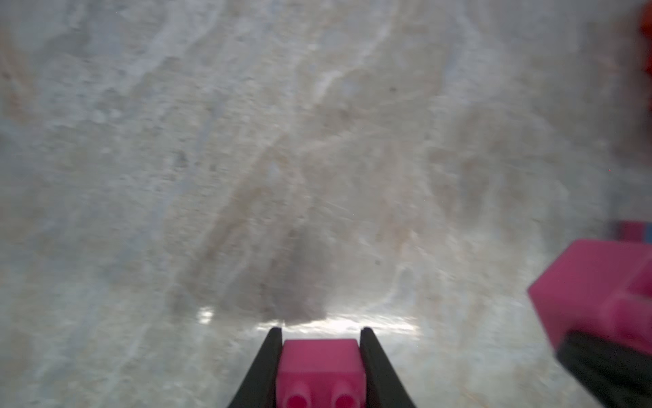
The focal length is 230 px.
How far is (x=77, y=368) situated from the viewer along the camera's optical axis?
0.118 meters

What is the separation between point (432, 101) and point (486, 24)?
0.182 feet

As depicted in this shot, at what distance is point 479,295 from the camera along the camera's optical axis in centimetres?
14.7

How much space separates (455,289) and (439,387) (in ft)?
0.198

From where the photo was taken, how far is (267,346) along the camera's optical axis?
82mm

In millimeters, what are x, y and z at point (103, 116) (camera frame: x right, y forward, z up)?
(-108, 113, 43)

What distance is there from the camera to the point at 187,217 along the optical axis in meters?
0.121

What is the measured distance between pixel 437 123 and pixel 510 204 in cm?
6.9

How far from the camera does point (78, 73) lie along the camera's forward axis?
0.364 ft

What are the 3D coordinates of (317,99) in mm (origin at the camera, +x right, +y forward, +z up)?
(-2, 126, 56)

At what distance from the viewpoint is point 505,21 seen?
13.9 cm

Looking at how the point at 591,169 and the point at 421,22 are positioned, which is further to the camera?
the point at 591,169

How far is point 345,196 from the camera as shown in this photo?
0.431 ft

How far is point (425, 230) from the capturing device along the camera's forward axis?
139 millimetres

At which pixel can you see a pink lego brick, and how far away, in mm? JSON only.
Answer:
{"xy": [320, 367], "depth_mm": 84}

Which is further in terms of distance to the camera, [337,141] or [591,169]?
[591,169]

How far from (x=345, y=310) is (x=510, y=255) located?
11.3cm
